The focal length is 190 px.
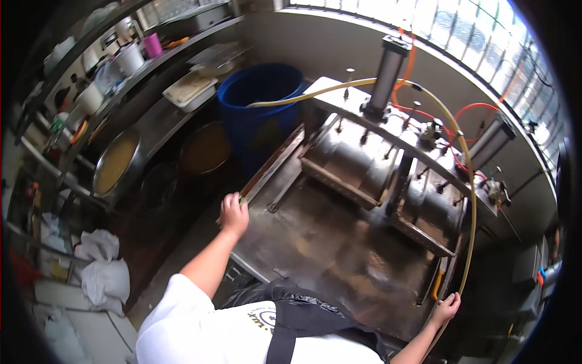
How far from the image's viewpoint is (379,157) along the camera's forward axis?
2.338ft

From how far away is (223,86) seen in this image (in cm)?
96.1

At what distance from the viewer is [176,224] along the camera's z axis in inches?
59.82

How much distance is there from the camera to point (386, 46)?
1.128ft

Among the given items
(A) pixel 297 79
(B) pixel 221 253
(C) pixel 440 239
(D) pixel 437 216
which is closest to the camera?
(B) pixel 221 253

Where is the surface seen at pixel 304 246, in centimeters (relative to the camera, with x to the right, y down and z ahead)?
(6.6, 22.3, 66.3)

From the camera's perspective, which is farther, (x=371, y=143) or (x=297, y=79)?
(x=297, y=79)

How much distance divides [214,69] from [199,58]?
21.6cm

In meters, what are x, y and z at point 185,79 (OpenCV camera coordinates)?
(-0.734, -0.767, 1.052)

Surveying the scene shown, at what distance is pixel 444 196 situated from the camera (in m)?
0.60

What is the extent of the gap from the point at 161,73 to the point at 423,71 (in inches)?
87.39

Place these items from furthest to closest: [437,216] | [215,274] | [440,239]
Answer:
[437,216], [440,239], [215,274]

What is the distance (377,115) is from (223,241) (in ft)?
2.10

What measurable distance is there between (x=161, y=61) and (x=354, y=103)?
0.95 meters

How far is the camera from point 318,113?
874 millimetres

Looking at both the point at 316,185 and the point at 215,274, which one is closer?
the point at 215,274

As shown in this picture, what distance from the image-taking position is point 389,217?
715 mm

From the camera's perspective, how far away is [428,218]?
572mm

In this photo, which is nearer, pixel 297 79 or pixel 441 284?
pixel 441 284

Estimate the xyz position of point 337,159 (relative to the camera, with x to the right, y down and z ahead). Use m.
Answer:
(0.197, -0.102, 0.713)

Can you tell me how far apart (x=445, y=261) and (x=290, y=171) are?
87.2 centimetres

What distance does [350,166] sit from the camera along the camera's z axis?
2.295ft

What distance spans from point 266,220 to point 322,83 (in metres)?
0.58
